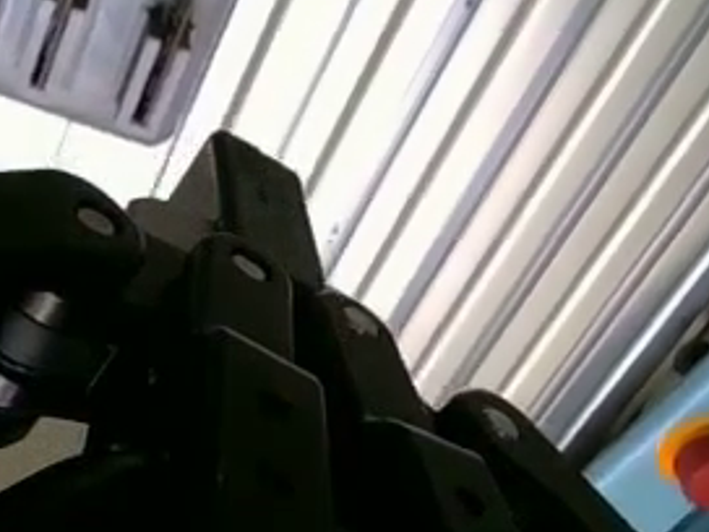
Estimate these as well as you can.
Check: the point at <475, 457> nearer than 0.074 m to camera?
No.
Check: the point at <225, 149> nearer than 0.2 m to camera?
Yes.
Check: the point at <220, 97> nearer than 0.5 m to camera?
Yes.
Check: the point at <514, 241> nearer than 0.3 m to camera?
No.
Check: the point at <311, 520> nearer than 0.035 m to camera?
No.
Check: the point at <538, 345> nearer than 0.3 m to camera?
No.
